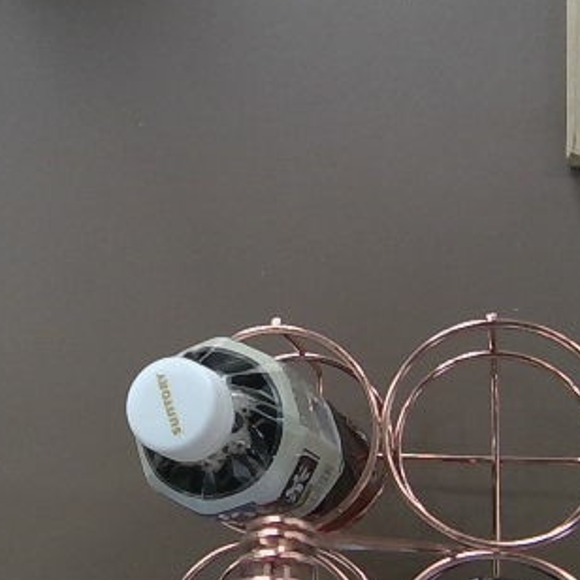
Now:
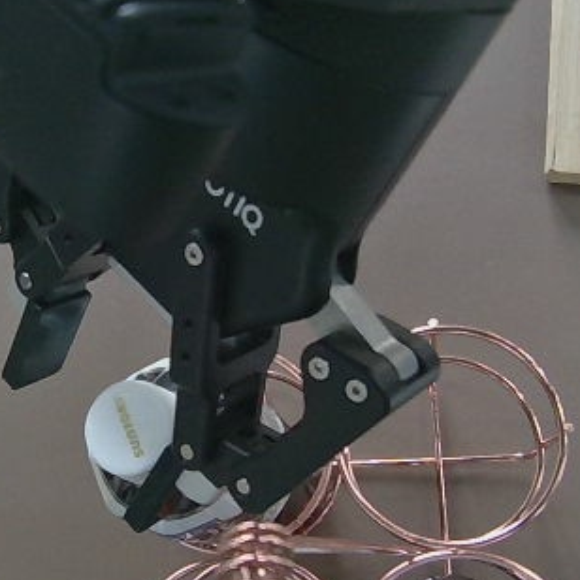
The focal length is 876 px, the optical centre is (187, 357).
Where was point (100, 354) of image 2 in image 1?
[152, 343]
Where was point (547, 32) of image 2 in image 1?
[563, 28]
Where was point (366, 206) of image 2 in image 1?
moved
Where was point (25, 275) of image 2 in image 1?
moved
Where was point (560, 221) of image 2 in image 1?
out of view
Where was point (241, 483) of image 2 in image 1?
moved
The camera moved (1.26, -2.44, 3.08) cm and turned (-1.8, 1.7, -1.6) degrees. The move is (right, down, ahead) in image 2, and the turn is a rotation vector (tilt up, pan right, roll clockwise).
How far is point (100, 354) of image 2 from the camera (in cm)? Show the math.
In image 1: (152, 343)
Lens distortion: small
Corrected for the turn = (152, 343) rotated by (1.8, -1.7, 1.6) degrees = (127, 314)
Parallax in y = 314 − 354 = -40 px
Pixels from centre = 314 − 357 = -43 px
Depth = (focal length × move down − pixels from centre × move ahead) / parallax = (876 × (-2.44) − (-43) × 3.08) / (-40) = (-2137.44 − (-132.44)) / (-40) = -2005 / (-40) = 50.1 cm
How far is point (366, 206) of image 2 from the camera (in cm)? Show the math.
In image 1: it moved, so can't triangulate
Depth by eye ≈ 16.6 cm
